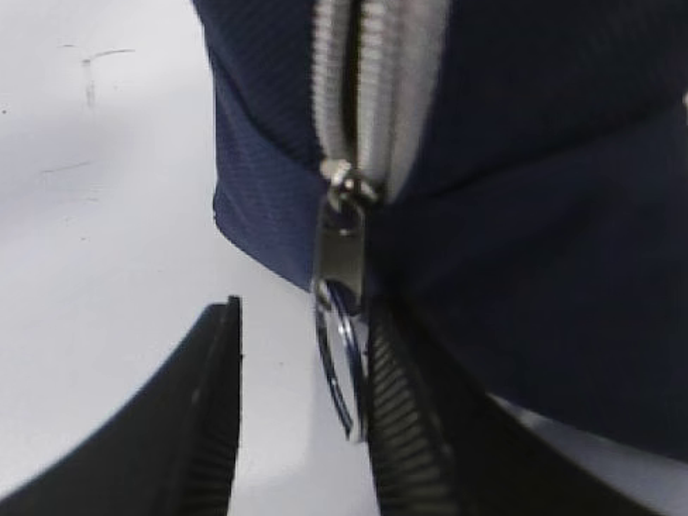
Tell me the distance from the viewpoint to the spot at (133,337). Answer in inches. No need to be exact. The spot at (133,337) appears at a camera distance of 8 in.
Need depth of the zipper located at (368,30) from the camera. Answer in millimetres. The camera sees the zipper located at (368,30) at a depth of 78 mm.
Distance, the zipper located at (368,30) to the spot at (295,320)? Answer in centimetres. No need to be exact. The Euclidean distance from the zipper located at (368,30) to the spot at (295,320) measures 13 cm.
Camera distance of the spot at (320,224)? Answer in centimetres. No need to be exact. The distance between the lens and the spot at (320,224) is 11 cm.
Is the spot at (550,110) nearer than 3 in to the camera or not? no
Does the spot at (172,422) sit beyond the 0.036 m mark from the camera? yes
